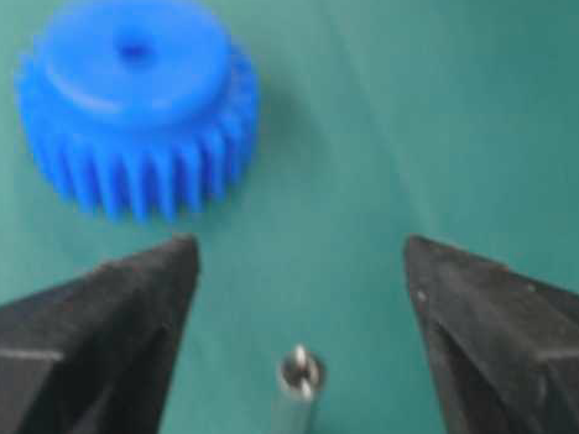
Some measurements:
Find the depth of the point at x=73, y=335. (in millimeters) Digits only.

96

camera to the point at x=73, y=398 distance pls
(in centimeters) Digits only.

9.2

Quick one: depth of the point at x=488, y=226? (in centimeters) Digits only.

28.4

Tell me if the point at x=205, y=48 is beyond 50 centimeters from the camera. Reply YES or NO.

NO.

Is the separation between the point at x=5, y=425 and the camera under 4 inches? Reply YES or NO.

YES.

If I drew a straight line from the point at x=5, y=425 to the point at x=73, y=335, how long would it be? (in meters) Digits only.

0.019

